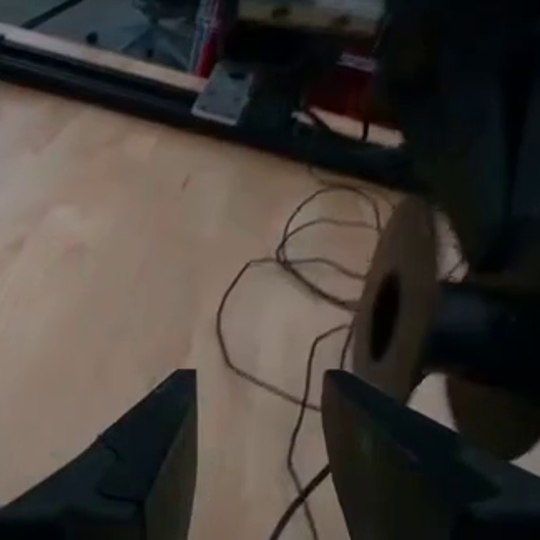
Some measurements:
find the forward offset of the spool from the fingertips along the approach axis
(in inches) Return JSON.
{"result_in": 1.2}

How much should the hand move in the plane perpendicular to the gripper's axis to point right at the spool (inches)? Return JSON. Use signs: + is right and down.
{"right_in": 2.3, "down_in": 0.0}

